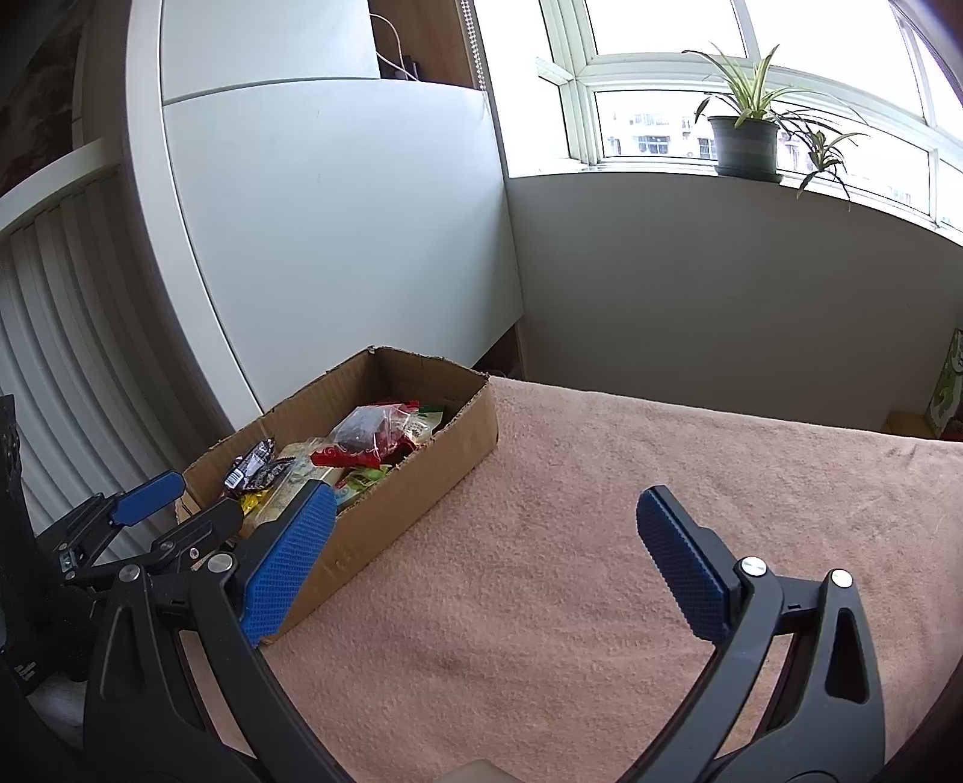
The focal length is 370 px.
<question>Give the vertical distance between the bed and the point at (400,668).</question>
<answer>0.000 meters</answer>
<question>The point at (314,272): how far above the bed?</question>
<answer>0.146 meters</answer>
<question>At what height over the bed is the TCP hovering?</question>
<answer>0.117 meters</answer>
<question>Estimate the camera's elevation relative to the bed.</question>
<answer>0.217 meters</answer>
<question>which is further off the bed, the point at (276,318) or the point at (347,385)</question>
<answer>the point at (276,318)</answer>
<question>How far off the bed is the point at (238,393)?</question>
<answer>0.079 meters</answer>
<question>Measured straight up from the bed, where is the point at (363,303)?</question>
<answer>0.081 meters</answer>
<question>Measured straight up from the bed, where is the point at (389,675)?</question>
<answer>0.000 meters</answer>
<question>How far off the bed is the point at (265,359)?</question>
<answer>0.089 meters</answer>
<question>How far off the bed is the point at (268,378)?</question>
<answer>0.069 meters</answer>
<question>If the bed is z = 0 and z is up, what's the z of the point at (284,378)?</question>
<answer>0.058 meters</answer>
